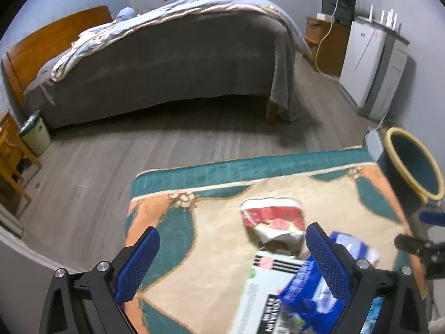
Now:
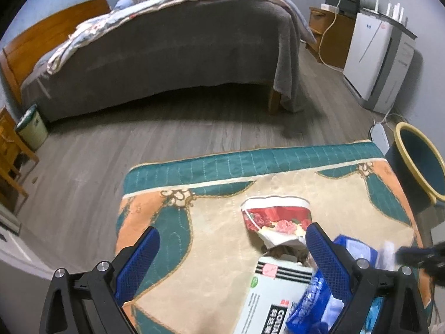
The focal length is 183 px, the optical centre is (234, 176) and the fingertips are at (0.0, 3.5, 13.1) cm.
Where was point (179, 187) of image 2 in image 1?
[184, 190]
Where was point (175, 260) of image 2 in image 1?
[180, 255]
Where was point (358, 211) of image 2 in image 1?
[349, 211]
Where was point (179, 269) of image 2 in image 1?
[184, 263]
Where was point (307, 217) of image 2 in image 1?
[300, 216]
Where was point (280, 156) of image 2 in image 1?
[275, 163]
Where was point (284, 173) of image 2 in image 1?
[279, 177]
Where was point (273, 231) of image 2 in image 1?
[268, 227]
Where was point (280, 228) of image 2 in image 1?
[275, 225]
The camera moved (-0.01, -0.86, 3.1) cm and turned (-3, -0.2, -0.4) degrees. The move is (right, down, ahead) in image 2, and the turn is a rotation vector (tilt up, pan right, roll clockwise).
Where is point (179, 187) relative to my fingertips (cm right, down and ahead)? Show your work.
Match in image 1: (184, 190)
Lens distortion: small
Corrected for the turn = (184, 190) rotated by (3, 0.2, 0.4) degrees = (185, 180)
Disparity in y = 180 - 187 = -7 px, too small to triangulate
Depth ≈ 26.0 cm
Right of the camera ≈ -8.0 cm
Down from the camera ≈ 1.6 cm
Offset = (right, down, depth) - fingertips = (-8.0, 1.6, 26.0) - (0.0, 3.5, 13.1) = (-8.0, -1.9, 12.9) cm
Between the fingers? no
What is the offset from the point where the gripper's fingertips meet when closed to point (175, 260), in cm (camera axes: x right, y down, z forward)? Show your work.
Match in image 1: (180, 255)
Lens distortion: large, but it mostly cancels out here
Corrected for the turn = (180, 255) rotated by (3, 0.2, 0.4) degrees = (181, 243)
Disparity in y = 243 - 260 = -17 px
Pixels from centre = 243 - 176 = 67 px
Depth = (focal length × move down - pixels from centre × move ahead) / disparity = (183 × (-0.86) - 67 × 3.1) / (-17) = (-157.38 - 207.7) / (-17) = -365.08 / (-17) = 21.5 cm
Right of the camera ≈ -7.8 cm
Down from the camera ≈ 11.2 cm
Offset = (right, down, depth) - fingertips = (-7.8, 11.2, 21.5) - (0.0, 3.5, 13.1) = (-7.8, 7.7, 8.4) cm
Between the fingers? no
